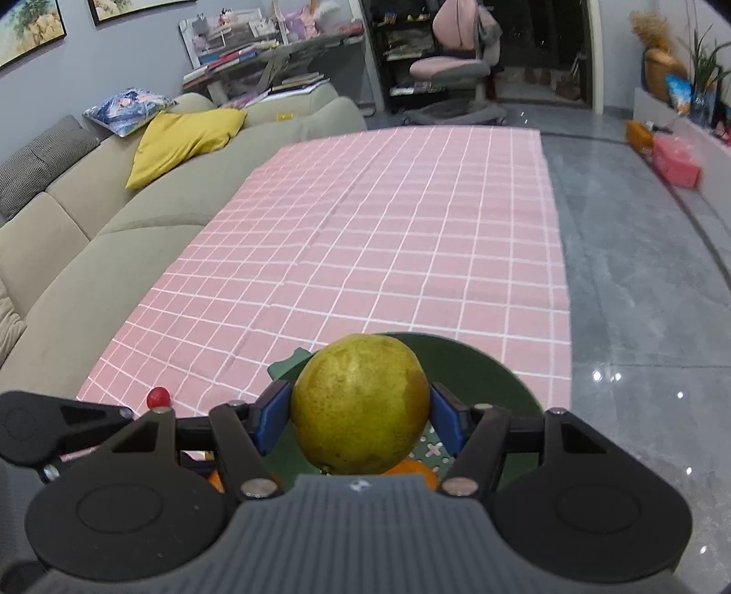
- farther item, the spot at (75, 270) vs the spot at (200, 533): The spot at (75, 270).
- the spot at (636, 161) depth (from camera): 126 centimeters.
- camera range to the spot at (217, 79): 146 centimeters.
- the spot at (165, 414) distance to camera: 8 centimeters.
